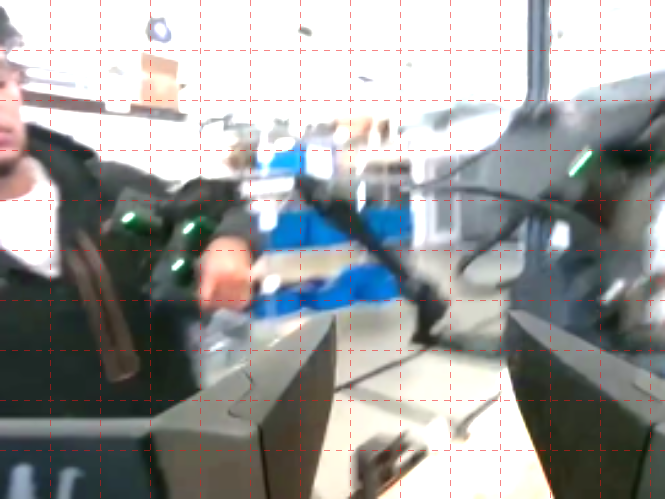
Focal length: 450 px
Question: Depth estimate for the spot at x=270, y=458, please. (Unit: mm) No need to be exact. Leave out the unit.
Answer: 62

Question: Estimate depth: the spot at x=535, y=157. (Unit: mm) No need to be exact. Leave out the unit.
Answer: 270

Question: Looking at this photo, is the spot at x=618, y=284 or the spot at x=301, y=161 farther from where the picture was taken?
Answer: spot at x=301, y=161

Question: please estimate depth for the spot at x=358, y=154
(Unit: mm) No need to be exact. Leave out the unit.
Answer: 3649

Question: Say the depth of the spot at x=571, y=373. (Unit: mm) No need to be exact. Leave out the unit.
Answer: 71

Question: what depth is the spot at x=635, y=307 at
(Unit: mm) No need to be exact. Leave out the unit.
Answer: 268

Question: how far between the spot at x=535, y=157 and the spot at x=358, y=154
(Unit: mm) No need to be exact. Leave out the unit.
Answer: 3455

